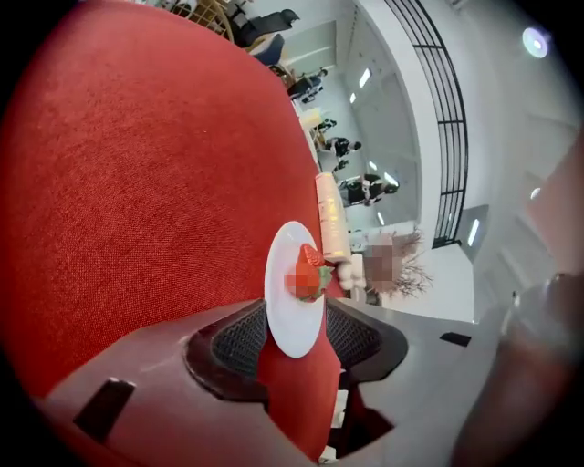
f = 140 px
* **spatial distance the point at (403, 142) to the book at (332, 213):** 3.550 m.
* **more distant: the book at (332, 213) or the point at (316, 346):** The book at (332, 213).
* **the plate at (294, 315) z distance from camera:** 0.125 m.
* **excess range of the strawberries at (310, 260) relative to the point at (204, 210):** 0.061 m.
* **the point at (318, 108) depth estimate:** 0.700 m.
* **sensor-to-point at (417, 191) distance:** 2.363 m.
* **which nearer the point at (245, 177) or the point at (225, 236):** The point at (225, 236).
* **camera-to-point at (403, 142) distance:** 2.236 m.
